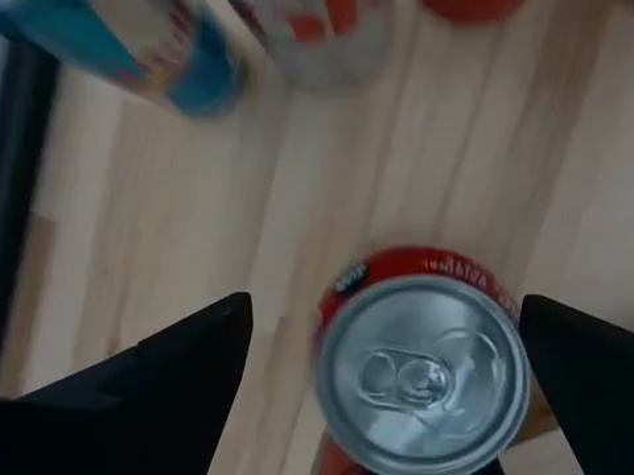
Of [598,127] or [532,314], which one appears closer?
[532,314]

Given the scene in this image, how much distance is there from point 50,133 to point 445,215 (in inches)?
8.54

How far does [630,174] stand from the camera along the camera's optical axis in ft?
0.643

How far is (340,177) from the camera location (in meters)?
0.221

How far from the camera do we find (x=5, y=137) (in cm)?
23.5

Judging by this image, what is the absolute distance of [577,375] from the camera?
0.080m

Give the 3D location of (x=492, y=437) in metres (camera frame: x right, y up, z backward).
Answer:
(0.042, -0.048, -0.098)

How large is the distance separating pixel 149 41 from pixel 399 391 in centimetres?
13.3

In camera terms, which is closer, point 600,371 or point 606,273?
point 600,371

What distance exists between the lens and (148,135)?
9.25 inches

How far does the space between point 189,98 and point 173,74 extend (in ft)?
0.086

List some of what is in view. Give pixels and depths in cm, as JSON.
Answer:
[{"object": "red can", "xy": [422, 376], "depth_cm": 10.1}]

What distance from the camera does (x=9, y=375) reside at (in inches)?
10.19

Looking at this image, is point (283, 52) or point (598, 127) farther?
point (598, 127)

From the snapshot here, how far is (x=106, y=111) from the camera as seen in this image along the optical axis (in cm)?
23.8

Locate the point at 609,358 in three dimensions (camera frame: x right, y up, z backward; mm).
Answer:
(52, -22, -72)

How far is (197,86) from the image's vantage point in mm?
188

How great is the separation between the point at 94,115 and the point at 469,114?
7.78 inches
